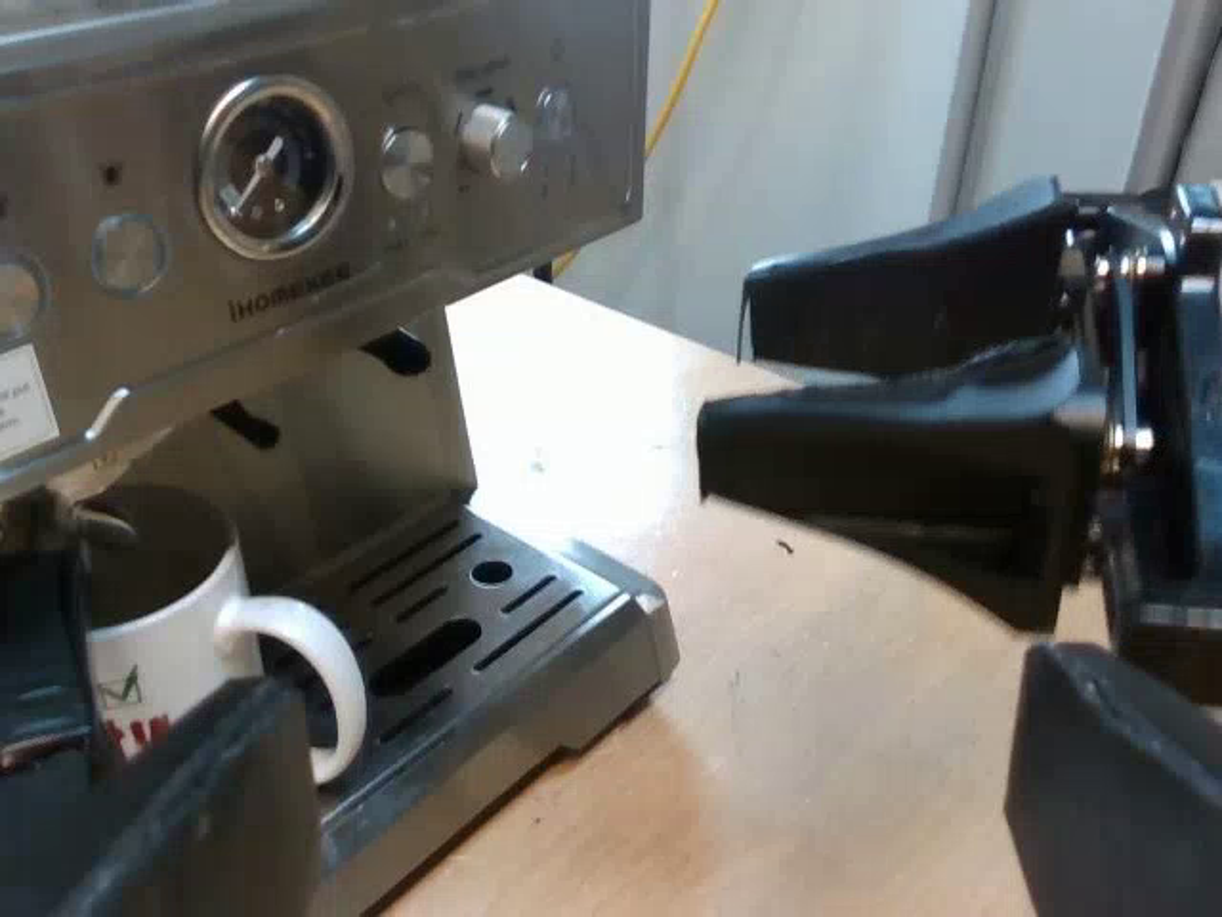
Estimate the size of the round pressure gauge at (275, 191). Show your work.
Real size ≈ 4.5 cm
Edges: (275, 77), (275, 256)
Size in the image = 256 - 77 = 179 px
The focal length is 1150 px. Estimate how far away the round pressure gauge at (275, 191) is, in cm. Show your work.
Distance = focal length · real size / size in the image = 1150 · 4.5 / 179 = 28.9 cm
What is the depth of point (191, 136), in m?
0.271
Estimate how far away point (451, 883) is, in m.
0.450
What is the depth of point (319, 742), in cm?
42.6
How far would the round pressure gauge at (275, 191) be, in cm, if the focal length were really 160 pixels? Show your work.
Distance = focal length · real size / size in the image = 160 · 4.5 / 179 = 4.0 cm
